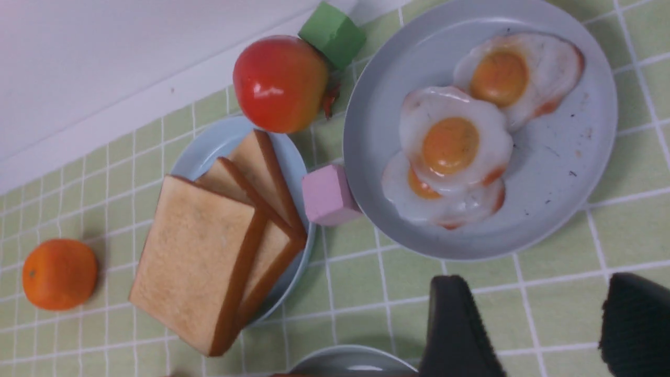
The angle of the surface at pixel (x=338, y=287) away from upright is 90°.
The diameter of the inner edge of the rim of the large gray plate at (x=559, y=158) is 17.5cm.
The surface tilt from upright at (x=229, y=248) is 87°.
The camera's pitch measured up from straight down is 35°.
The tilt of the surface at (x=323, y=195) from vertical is 89°.
